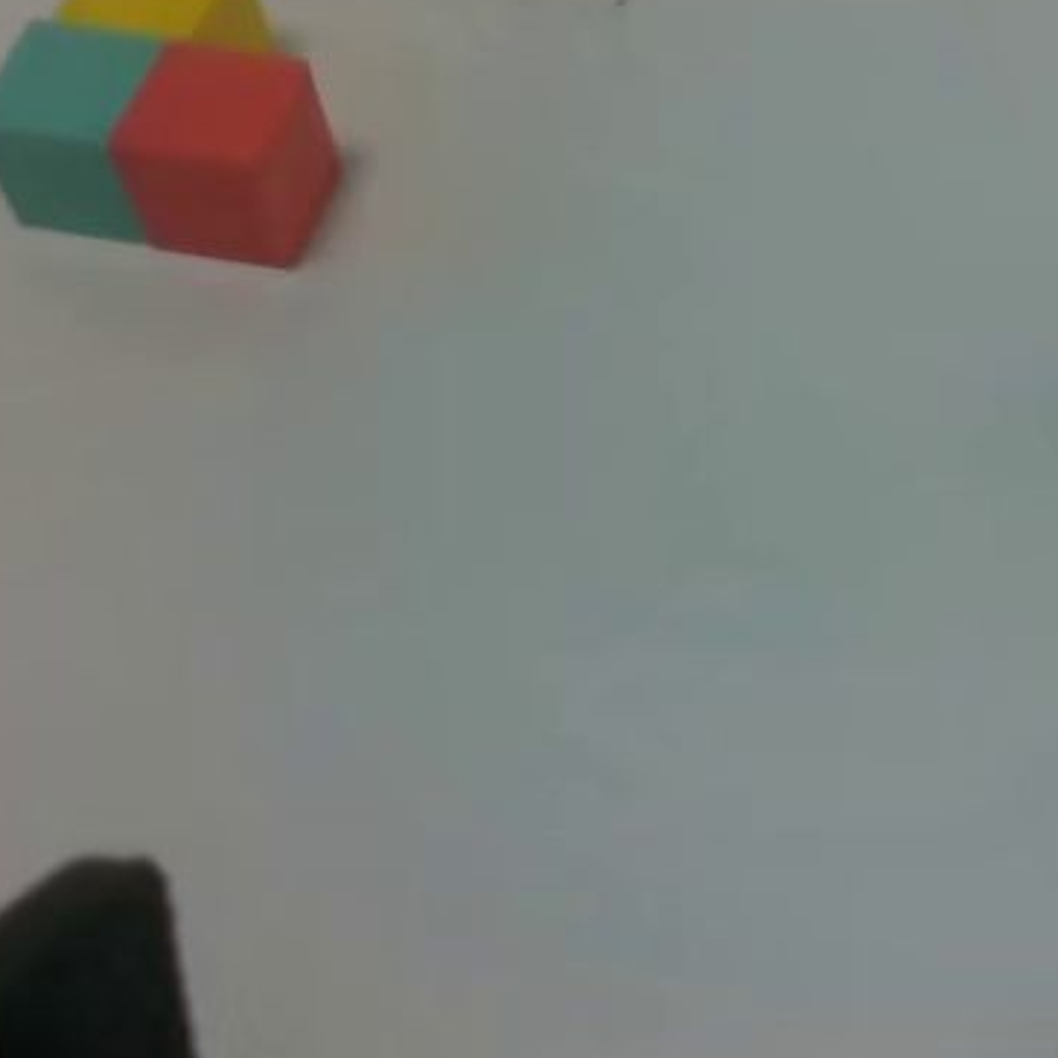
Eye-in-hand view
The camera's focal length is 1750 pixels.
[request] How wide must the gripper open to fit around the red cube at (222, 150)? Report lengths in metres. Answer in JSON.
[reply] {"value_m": 0.060}
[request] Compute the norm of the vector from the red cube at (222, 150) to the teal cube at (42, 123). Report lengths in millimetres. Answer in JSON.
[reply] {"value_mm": 47}
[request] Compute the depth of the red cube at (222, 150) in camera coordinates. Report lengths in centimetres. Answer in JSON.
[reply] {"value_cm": 42.9}
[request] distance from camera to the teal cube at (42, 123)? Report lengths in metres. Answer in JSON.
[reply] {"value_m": 0.435}
